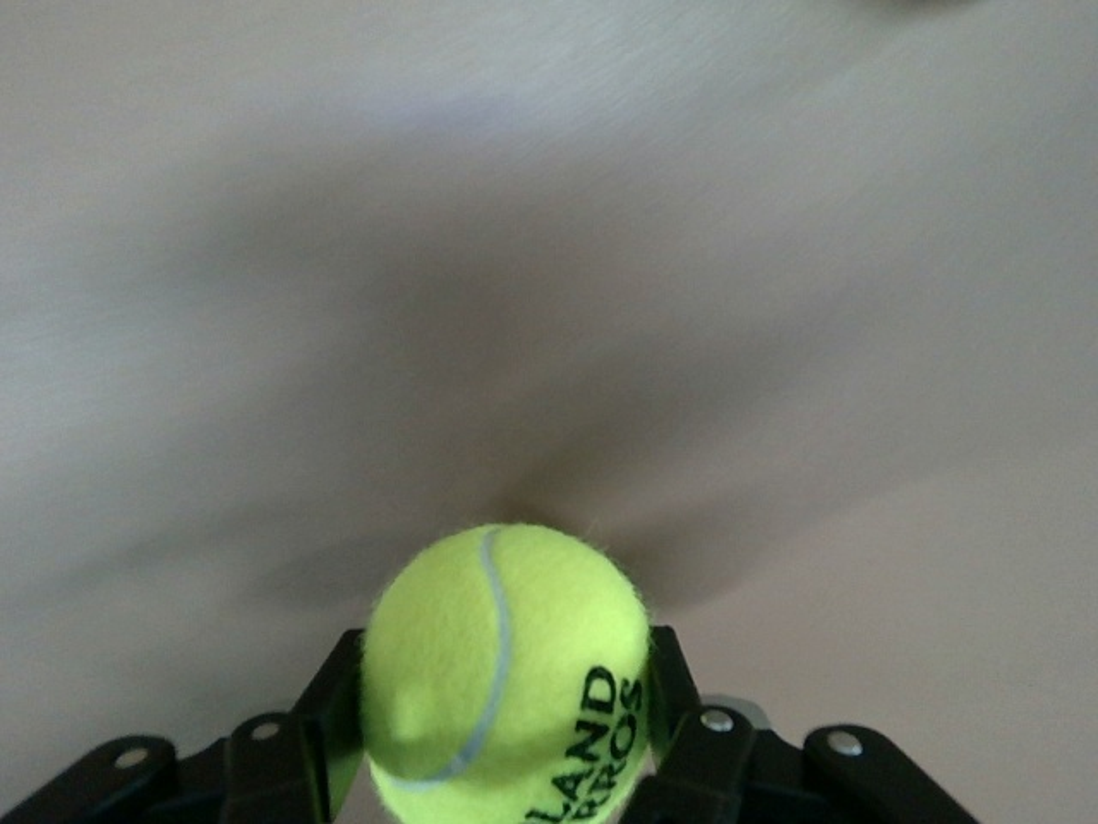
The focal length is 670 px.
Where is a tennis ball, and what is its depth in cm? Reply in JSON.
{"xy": [505, 644], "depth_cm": 12.5}
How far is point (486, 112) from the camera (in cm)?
15.0
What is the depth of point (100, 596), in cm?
19.0
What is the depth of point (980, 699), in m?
0.225
